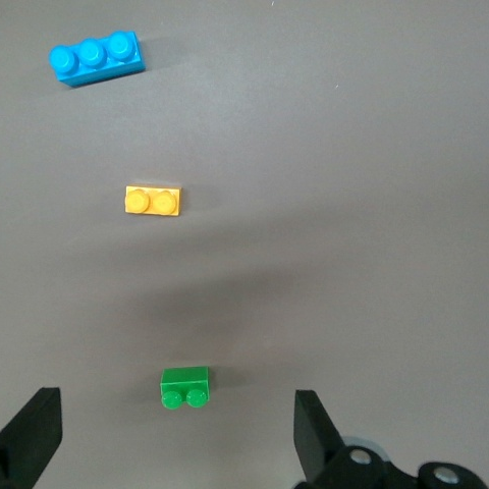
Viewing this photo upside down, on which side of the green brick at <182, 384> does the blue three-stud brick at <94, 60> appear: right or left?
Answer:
right
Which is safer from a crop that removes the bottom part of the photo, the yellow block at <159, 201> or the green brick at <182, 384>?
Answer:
the yellow block
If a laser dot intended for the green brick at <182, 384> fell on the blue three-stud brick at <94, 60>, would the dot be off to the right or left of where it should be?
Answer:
left
